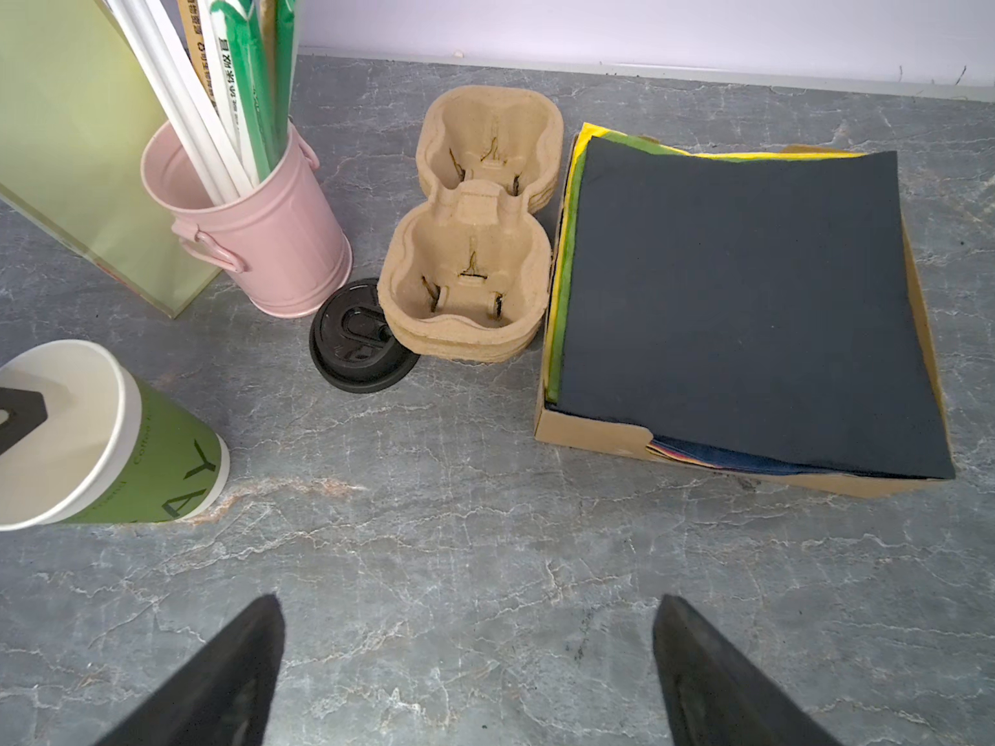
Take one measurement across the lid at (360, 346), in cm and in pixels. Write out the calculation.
True span ≈ 8.2 cm
Edges: (332, 294), (383, 390)
Span in the image = √((383 − 332)² + (390 − 294)²) = 109 px
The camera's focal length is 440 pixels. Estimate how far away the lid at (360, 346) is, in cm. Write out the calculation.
Depth = focal length × true span / span in the image = 440 × 8.2 / 109 = 33.1 cm
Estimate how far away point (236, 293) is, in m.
0.368
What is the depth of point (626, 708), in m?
0.240
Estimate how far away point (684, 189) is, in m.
0.299
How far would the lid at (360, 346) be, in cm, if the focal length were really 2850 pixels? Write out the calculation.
Depth = focal length × true span / span in the image = 2850 × 8.2 / 109 = 214.4 cm
